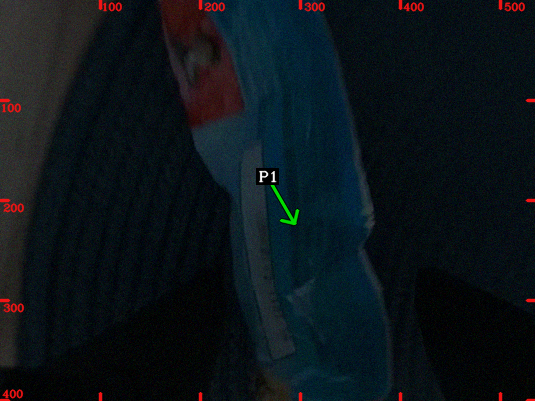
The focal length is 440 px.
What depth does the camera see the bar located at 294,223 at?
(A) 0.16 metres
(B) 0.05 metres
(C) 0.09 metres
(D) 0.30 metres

(C) 0.09 metres

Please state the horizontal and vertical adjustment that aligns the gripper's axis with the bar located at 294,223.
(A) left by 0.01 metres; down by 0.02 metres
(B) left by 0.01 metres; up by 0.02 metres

(B) left by 0.01 metres; up by 0.02 metres

